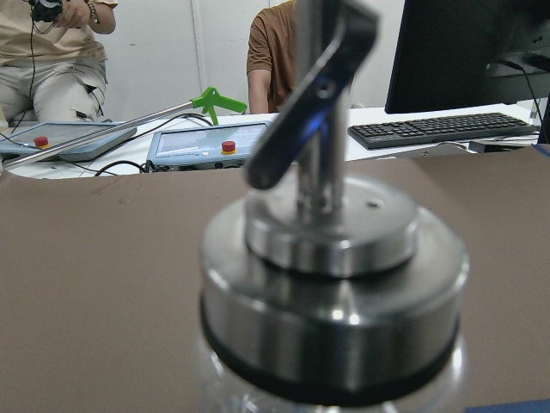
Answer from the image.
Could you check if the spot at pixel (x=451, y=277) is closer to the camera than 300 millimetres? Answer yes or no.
yes

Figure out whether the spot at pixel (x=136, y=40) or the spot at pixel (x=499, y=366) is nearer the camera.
the spot at pixel (x=499, y=366)

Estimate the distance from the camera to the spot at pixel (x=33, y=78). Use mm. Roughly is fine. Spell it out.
one thousand four hundred eleven millimetres

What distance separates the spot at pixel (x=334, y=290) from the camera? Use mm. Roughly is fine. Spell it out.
one hundred thirty-nine millimetres

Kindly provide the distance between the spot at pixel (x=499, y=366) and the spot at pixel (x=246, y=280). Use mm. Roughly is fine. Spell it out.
two hundred ten millimetres

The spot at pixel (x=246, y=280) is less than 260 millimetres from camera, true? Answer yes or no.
yes

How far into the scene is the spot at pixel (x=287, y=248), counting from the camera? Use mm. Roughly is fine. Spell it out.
one hundred forty-one millimetres

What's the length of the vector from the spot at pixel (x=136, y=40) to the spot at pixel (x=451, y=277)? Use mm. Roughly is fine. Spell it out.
two thousand four hundred nine millimetres

